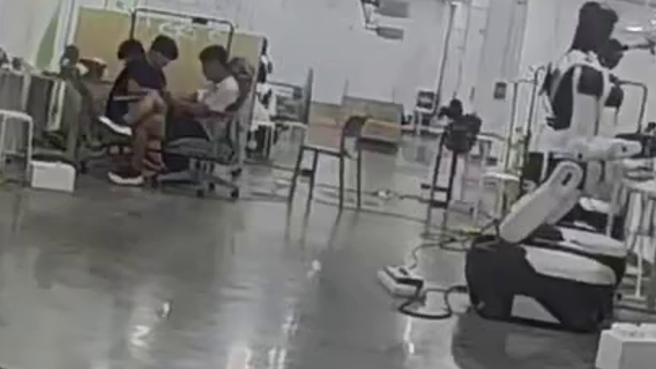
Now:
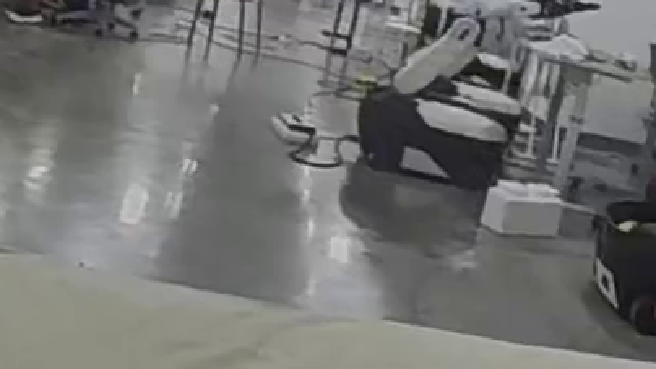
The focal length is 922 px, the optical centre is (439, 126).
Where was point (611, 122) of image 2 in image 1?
out of view
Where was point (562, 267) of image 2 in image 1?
out of view
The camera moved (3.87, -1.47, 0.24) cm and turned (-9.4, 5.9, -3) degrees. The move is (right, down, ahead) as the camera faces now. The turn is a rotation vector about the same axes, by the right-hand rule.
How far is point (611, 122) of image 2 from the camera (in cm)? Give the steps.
Match in image 1: out of view, so can't triangulate
Depth ~ 631.9 cm
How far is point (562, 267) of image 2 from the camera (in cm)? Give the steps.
Match in image 1: out of view, so can't triangulate
Depth ~ 349.2 cm
